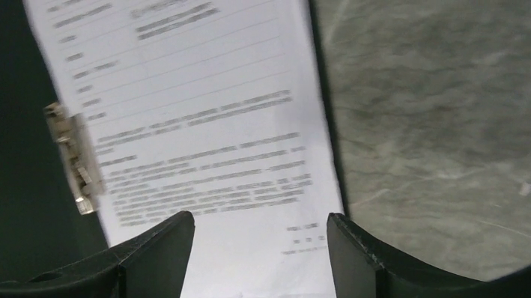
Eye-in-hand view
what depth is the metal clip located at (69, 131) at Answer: 0.276 meters
